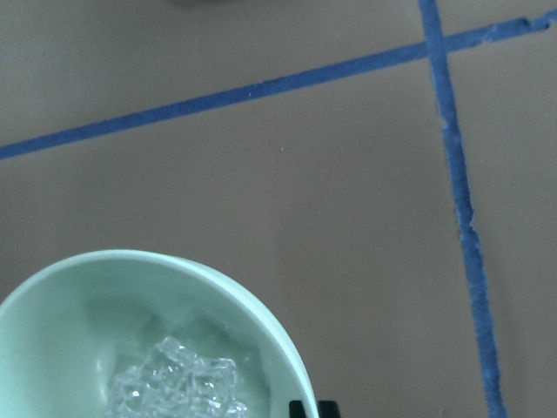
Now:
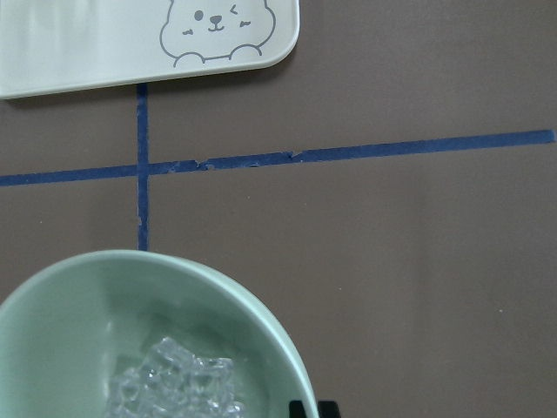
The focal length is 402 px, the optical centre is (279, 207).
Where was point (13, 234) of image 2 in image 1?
[242, 172]
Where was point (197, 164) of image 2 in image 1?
[529, 22]
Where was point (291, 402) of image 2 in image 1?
moved
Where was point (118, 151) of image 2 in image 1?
[390, 28]
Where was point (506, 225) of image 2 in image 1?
out of view
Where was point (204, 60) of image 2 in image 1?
out of view
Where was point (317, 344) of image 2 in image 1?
out of view
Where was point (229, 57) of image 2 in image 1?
out of view
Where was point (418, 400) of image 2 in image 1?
out of view
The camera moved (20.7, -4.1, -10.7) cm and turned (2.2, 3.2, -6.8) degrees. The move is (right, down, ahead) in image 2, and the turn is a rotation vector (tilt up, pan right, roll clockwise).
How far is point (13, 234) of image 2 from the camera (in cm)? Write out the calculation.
In image 1: (242, 172)
Lens distortion: small
Corrected for the turn = (242, 172) rotated by (-2.2, -3.2, 6.8) degrees = (223, 182)
Parallax in x = 223 − 13 = 210 px
Pixels from centre = 223 − 279 = -56 px
Depth = (focal length × move right − pixels from centre × move ahead) / parallax = (402 × 20.7 − (-56) × (-10.7)) / 210 = (8321.4 − 599.2) / 210 = 7722.2 / 210 = 36.8 cm
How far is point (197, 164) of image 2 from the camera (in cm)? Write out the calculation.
In image 1: (529, 22)
Lens distortion: small
Corrected for the turn = (529, 22) rotated by (-2.2, -3.2, 6.8) degrees = (514, 74)
Parallax in x = 514 − 197 = 317 px
Pixels from centre = 514 − 279 = 235 px
Depth = (focal length × move right − pixels from centre × move ahead) / parallax = (402 × 20.7 − 235 × (-10.7)) / 317 = (8321.4 − (-2514.5)) / 317 = 10835.9 / 317 = 34.2 cm
